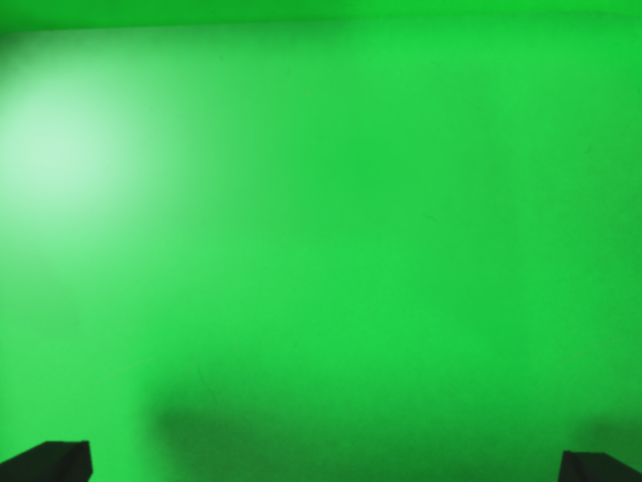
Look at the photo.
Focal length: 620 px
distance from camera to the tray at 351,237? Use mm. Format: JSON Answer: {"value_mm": 128}
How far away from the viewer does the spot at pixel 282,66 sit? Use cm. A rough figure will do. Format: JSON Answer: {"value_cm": 12}
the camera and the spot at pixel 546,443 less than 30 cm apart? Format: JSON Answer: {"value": true}
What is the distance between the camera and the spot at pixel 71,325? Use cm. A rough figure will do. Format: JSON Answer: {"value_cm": 13}
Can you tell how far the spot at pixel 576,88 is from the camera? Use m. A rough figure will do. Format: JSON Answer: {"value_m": 0.12}
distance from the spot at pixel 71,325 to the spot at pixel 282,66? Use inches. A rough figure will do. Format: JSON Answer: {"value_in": 3}
